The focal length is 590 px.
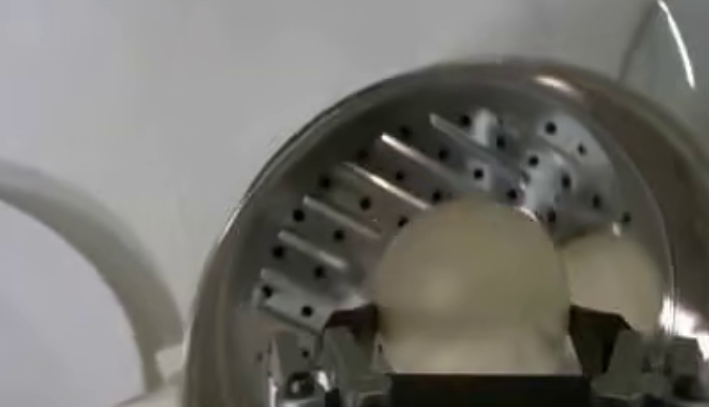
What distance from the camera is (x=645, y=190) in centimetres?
33.4

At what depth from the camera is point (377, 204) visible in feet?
1.138

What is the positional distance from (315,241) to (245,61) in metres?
0.181

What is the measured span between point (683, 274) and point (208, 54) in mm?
365

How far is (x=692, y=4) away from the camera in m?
0.480

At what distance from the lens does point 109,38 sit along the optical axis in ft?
1.455

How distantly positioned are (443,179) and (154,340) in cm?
26.4

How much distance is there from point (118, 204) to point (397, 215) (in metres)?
0.224

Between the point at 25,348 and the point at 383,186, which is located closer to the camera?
the point at 383,186

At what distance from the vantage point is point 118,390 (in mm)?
460

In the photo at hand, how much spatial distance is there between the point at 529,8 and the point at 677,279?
0.261 metres

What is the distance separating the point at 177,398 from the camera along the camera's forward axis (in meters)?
0.285

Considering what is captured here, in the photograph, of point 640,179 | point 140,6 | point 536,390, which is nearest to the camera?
point 536,390

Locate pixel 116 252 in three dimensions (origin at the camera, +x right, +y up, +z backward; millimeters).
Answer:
(-171, -35, -462)

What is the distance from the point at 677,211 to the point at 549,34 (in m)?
0.221

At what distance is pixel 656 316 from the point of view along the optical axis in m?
0.342

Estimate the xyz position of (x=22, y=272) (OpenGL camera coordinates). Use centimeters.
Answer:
(-23.0, -4.8, -45.3)

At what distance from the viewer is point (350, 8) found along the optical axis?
459 millimetres

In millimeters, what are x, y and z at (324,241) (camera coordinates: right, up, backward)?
(-16, -22, -343)

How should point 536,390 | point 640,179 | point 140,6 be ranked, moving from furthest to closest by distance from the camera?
point 140,6
point 640,179
point 536,390

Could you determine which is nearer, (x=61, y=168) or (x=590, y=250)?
(x=590, y=250)

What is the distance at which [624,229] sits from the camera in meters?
0.352
